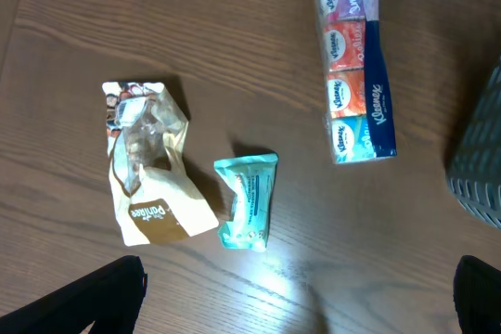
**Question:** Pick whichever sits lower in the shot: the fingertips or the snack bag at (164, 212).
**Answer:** In the shot, the fingertips appear lower than the snack bag at (164, 212).

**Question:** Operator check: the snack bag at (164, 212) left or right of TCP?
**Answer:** Left for the snack bag at (164, 212).

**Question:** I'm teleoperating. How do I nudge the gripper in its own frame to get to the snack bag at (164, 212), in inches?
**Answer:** Using the gripper's own axes, the move from the fingertips to the snack bag at (164, 212) is 6.1 inches left, 5.8 inches down and 9.6 inches forward.

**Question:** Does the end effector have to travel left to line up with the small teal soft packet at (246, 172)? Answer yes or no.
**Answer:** yes

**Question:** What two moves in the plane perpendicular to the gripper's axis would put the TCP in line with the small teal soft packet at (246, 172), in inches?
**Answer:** Go 1.9 inches left and 3.8 inches down.

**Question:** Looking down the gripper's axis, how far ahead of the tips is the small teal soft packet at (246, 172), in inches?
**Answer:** Looks like 10.1 inches.

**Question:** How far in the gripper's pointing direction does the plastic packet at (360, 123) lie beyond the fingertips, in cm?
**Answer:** 26.1 centimetres forward.

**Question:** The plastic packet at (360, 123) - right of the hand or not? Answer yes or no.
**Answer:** yes

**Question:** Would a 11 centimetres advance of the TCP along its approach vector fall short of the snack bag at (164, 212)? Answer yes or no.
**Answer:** yes

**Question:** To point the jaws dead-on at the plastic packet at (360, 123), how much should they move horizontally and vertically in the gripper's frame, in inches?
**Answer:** Move the gripper 3.3 inches right and 1.4 inches down.

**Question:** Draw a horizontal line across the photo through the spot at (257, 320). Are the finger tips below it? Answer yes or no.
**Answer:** No.

